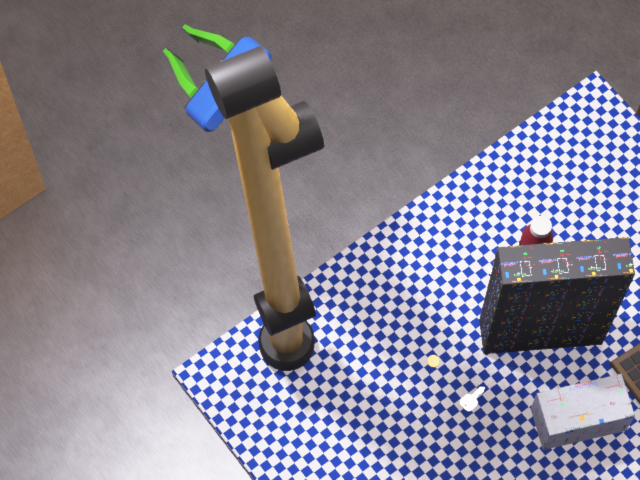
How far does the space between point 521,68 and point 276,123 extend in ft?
5.219

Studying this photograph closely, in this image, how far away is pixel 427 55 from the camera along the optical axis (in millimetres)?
3556

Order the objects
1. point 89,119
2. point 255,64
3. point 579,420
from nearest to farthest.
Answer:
point 255,64, point 579,420, point 89,119

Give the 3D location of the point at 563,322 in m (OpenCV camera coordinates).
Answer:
(0.353, 0.120, 2.486)

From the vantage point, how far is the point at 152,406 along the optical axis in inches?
128.63

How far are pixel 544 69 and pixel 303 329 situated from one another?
1.193m

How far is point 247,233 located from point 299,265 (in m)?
0.124

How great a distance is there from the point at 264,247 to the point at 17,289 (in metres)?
1.220

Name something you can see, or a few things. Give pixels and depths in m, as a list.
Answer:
- key (471,399): 2.562 m

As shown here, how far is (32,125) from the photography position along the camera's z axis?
3.494 m

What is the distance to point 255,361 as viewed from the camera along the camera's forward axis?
2.587 metres

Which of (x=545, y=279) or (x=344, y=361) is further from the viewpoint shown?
(x=344, y=361)

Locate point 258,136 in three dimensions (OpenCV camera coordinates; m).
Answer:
(-0.073, -0.123, 2.046)

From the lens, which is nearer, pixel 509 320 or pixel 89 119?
pixel 509 320

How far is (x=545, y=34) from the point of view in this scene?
3575 millimetres

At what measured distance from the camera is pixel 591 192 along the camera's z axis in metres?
2.694

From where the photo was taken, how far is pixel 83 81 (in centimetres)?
353.3

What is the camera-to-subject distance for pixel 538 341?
8.388 feet
